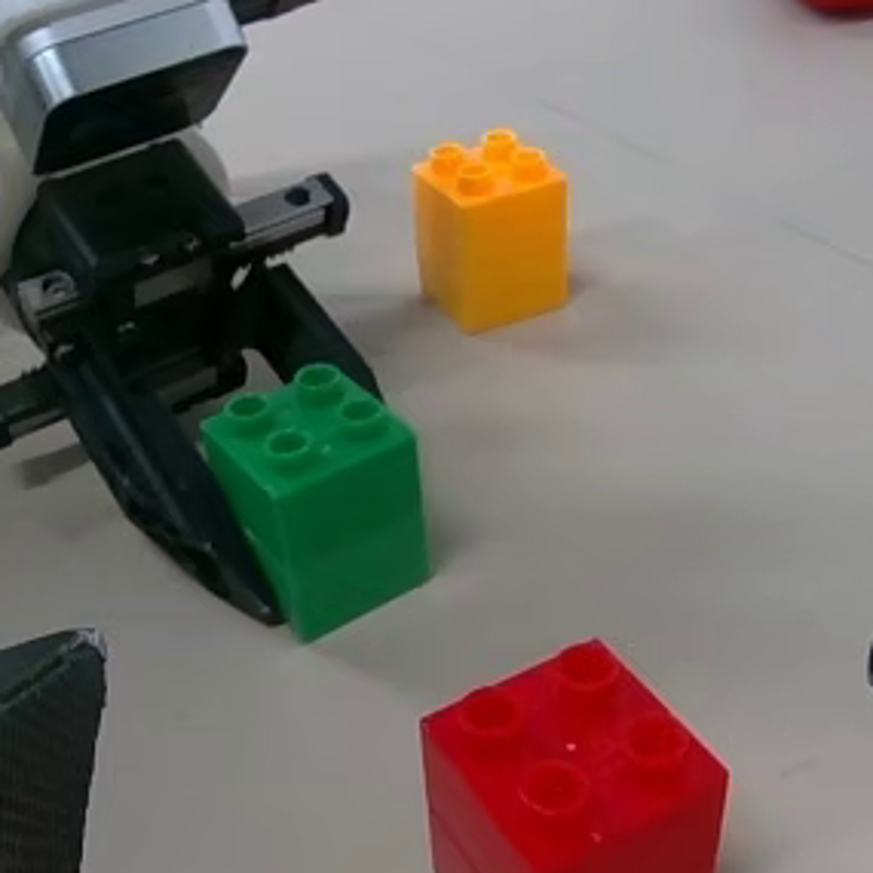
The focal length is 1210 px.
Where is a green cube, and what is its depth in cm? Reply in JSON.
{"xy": [310, 461], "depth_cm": 22.5}
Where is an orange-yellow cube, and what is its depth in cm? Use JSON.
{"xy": [494, 194], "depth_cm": 30.4}
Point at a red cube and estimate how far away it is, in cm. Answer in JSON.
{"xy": [577, 797], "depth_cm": 15.7}
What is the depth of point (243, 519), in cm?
24.2
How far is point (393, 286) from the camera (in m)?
0.344
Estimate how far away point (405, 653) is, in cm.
23.5
